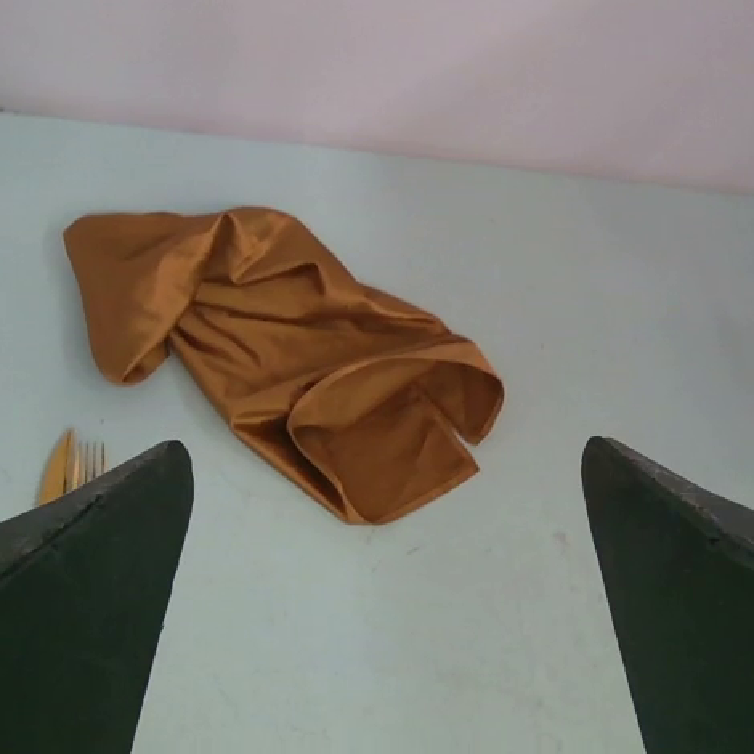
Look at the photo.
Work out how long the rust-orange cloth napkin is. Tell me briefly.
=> Estimated 396 millimetres.
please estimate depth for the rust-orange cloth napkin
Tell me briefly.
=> That's 546 millimetres.
